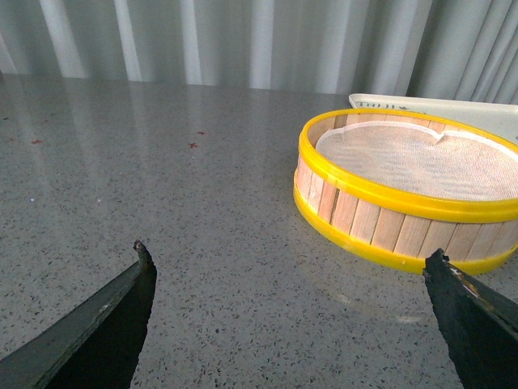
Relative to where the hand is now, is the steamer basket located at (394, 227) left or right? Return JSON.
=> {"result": "right"}
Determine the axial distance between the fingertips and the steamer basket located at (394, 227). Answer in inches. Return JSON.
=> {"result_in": 4.8}
